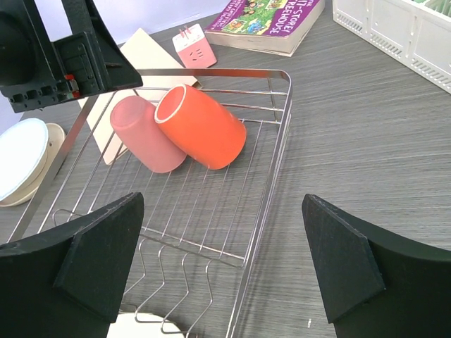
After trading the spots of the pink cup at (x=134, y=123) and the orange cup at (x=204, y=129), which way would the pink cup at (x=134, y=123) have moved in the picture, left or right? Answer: right
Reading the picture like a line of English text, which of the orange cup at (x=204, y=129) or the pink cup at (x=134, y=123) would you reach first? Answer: the pink cup
